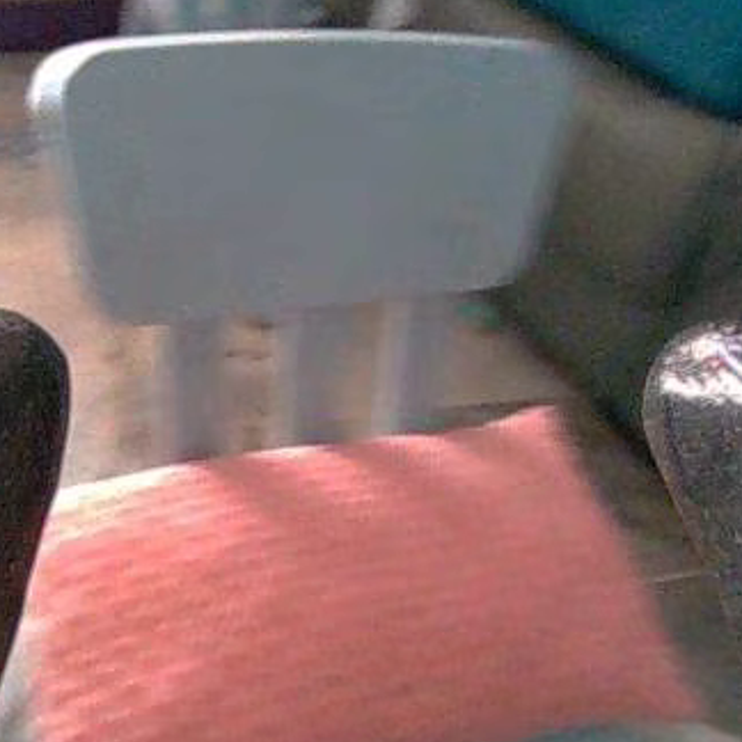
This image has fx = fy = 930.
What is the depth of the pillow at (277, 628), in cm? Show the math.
True size ≈ 41.5 cm
Opposite edges: (33, 688), (628, 544)
Size in the image = sqrt((628 - 33)^2 + (688 - 544)^2) = 612 px
Depth = focal length * true size / size in the image = 930 * 41.5 / 612 = 63.1 cm
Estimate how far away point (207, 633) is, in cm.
56.3
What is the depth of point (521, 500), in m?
0.68
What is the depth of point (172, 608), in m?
0.58
